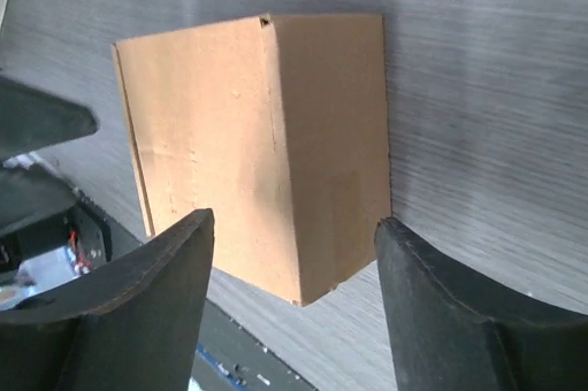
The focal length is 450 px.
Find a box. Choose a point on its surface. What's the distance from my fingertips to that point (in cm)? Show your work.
Where the fingertips would meet: at (293, 222), depth ~ 14.9 cm
Box: at (258, 113), depth ~ 15.3 cm
Ahead = object depth - fingertip depth = 15.3 - 14.9 = 0.4 cm
Right of the fingertips ~ -1.2 cm
Down from the fingertips ~ -3.6 cm
Straight-line distance = sqrt(ahead**2 + right**2 + down**2) = sqrt(0.4**2 + (-1.2)**2 + (-3.6)**2) = 3.8 cm
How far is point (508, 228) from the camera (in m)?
0.165
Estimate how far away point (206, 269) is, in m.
0.137
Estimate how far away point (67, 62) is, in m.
0.409
